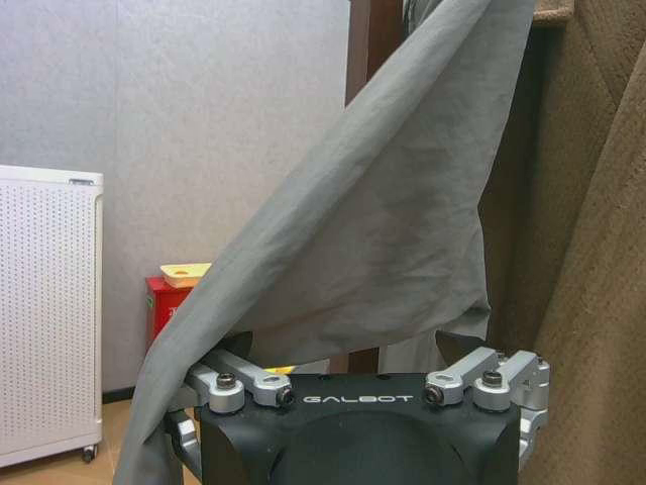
1. Report the depth difference of the spot at (x=226, y=153) with respect to the spot at (x=93, y=376). (in feet) Reply in plain English.
2 feet farther.
2. What's the z-distance of the spot at (x=254, y=78) from the camera? (in feet) Reply in plain English.
It's 6 feet away.
3. Of the two, the spot at (x=182, y=57) and the spot at (x=281, y=57), which one is farther back? Reply in plain English.
My answer is the spot at (x=281, y=57).
4. Camera-to-spot at (x=190, y=61) range? (in feet) Reply in plain English.
Roughly 5 feet from the viewpoint.
5. Between the spot at (x=93, y=376) and the spot at (x=190, y=61), what's the distance? (in feet) Reply in plain English.
That's roughly 4 feet.
6. From this vantage point, how far off is the spot at (x=232, y=30)? (in feet) Reply in plain English.
About 5 feet.
7. The spot at (x=254, y=78) to the spot at (x=226, y=153), how far? (in feet) Reply in plain English.
About 1 foot, straight-line.
